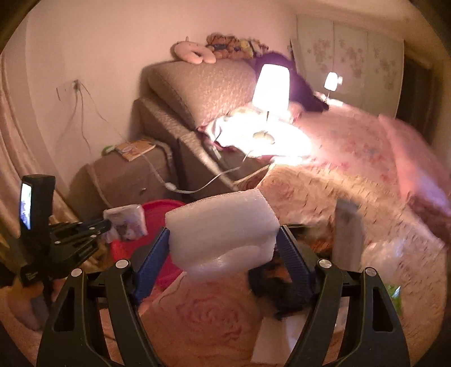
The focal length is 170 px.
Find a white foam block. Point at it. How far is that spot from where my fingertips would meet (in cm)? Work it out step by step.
Where the fingertips would meet: at (225, 233), depth ≈ 12.9 cm
White foam block: at (223, 229), depth ≈ 11.5 cm
Ahead = object depth − fingertip depth = 11.5 − 12.9 = -1.4 cm
Right of the fingertips ≈ -0.2 cm
Down from the fingertips ≈ -0.7 cm
Total distance = √(ahead² + right² + down²) = √((-1.4)² + (-0.2)² + (-0.7)²) = 1.6 cm
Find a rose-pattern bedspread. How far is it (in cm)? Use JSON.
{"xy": [209, 313], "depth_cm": 16.8}
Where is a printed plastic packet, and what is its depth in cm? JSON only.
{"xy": [128, 220], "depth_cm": 23.9}
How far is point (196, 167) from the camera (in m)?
0.896
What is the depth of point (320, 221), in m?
0.231
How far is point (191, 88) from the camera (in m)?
0.865
